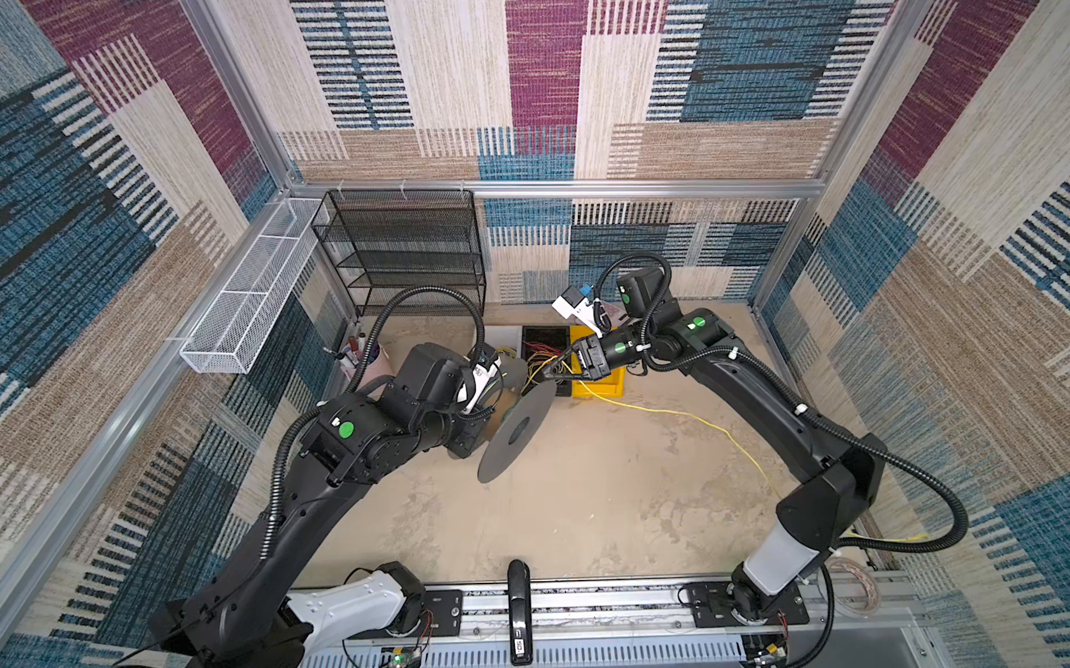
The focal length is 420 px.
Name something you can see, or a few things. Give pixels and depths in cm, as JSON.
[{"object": "black mesh shelf rack", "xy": [377, 239], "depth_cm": 108.5}, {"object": "white wire mesh basket", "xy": [233, 332], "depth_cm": 71.8}]
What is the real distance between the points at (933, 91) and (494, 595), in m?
1.162
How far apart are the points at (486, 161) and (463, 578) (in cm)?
85.6
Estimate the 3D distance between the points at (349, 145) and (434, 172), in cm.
18.0
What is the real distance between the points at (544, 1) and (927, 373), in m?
0.914
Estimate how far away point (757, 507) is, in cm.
86.7
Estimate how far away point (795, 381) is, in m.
1.117
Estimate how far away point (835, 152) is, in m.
0.919
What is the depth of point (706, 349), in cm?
52.8
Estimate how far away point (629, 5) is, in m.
0.725
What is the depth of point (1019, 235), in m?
0.587
